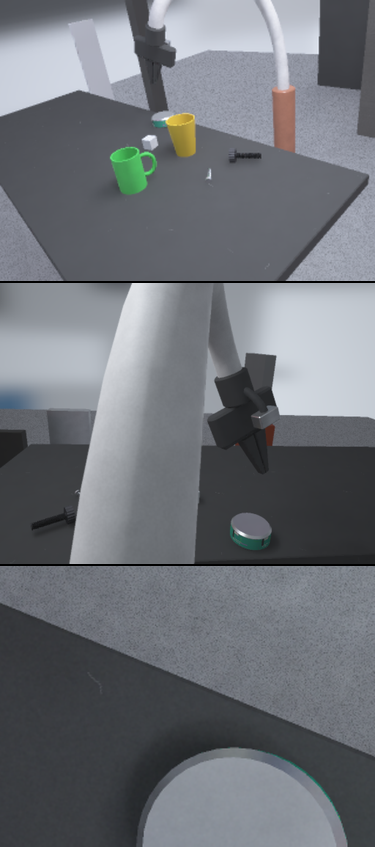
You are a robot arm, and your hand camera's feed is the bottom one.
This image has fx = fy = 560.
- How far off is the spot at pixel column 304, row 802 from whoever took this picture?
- 228 mm.
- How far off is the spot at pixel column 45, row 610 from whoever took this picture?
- 1284 mm.
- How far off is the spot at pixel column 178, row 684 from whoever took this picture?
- 280 mm.
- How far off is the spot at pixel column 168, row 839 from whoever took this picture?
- 238 mm.
